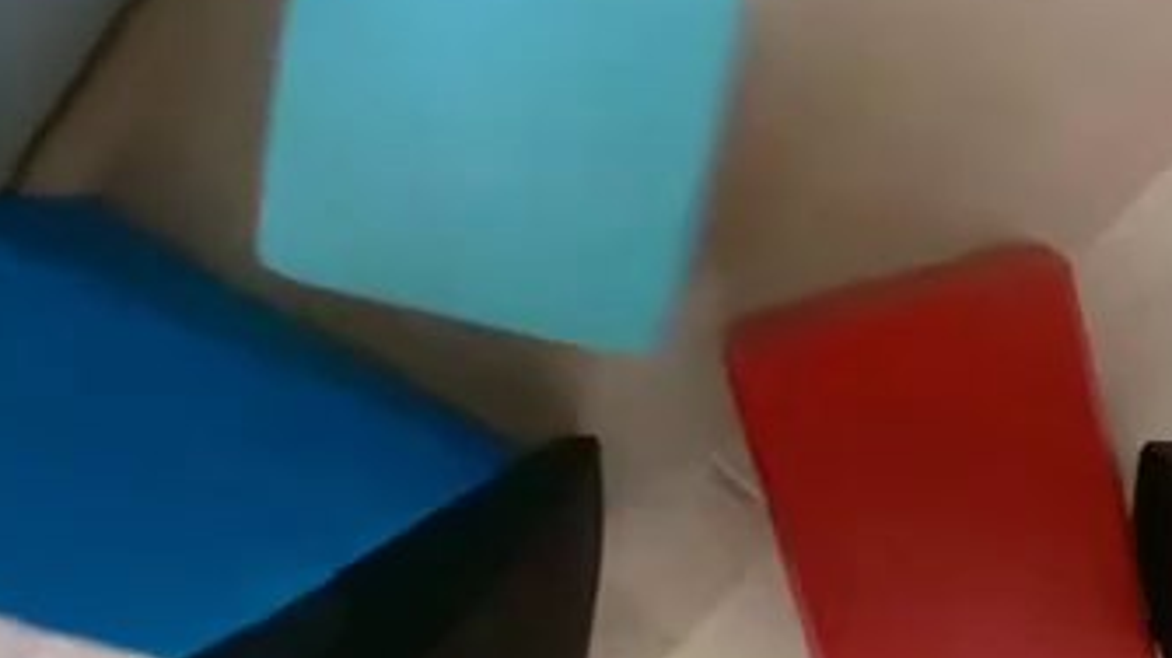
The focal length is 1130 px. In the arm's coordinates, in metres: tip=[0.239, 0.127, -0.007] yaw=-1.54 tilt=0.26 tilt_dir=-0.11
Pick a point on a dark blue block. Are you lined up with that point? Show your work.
Dark blue block: at (64, 428)
Going straight down, the gripper lands at: (859, 504)
Offset right in the picture ≈ -0.068 m
Offset up in the picture ≈ 0.010 m
Picture right, in the arm's axes = (cos(yaw), sin(yaw)) = (cos(-1.54), sin(-1.54)) = (0.031, -1.000)
Picture up, in the arm's axes = (-sin(yaw), cos(yaw)) = (1.000, 0.031)
Move = offset right · picture right + offset up · picture up = -0.068 · (0.031, -1.000) + 0.010 · (1.000, 0.031) = (0.008, 0.068) m
Target = tip + move = (0.239, 0.127) + (0.008, 0.068) = (0.247, 0.195) m
Length of the move = √(0.008² + 0.068²) = 0.068 m
Lined up (within 0.02 m)? 0.068 ≥ 0.02, so no
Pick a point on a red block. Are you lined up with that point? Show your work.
Red block: at (956, 572)
Going straight down, the gripper lands at: (859, 504)
Offset right in the picture ≈ 0.008 m
Offset up in the picture ≈ -0.004 m
Picture right, in the arm's axes = (cos(yaw), sin(yaw)) = (cos(-1.54), sin(-1.54)) = (0.031, -1.000)
Picture up, in the arm's axes = (-sin(yaw), cos(yaw)) = (1.000, 0.031)
Move = offset right · picture right + offset up · picture up = 0.008 · (0.031, -1.000) + (-0.004) · (1.000, 0.031) = (-0.004, -0.008) m
Target = tip + move = (0.239, 0.127) + (-0.004, -0.008) = (0.235, 0.119) m
Length of the move = √((-0.004)² + (-0.008)²) = 0.009 m
Lined up (within 0.02 m)? 0.009 < 0.02, so yes
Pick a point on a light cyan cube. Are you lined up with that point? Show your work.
Light cyan cube: at (502, 92)
Going straight down, the gripper lands at: (859, 504)
Offset right in the picture ≈ -0.028 m
Offset up in the picture ≈ 0.036 m
Picture right, in the arm's axes = (cos(yaw), sin(yaw)) = (cos(-1.54), sin(-1.54)) = (0.031, -1.000)
Picture up, in the arm's axes = (-sin(yaw), cos(yaw)) = (1.000, 0.031)
Move = offset right · picture right + offset up · picture up = -0.028 · (0.031, -1.000) + 0.036 · (1.000, 0.031) = (0.035, 0.029) m
Target = tip + move = (0.239, 0.127) + (0.035, 0.029) = (0.274, 0.156) m
Length of the move = √(0.035² + 0.029²) = 0.045 m
Lined up (within 0.02 m)? 0.045 ≥ 0.02, so no
